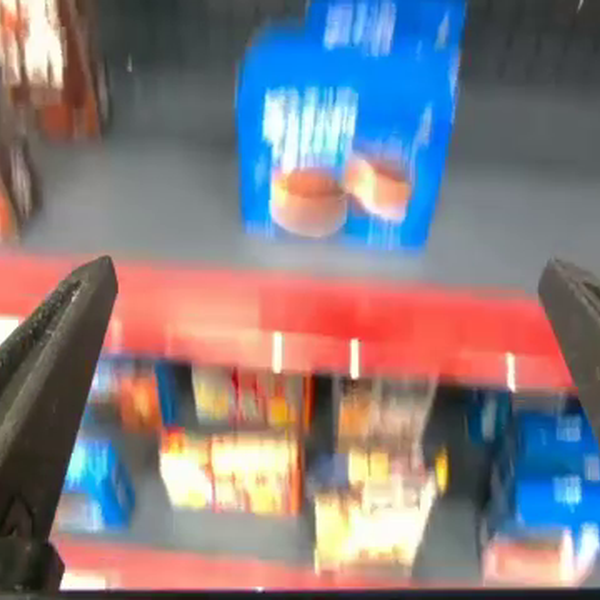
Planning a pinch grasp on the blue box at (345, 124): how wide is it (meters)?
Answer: 0.11m
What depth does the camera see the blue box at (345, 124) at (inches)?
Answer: The depth is 11in.
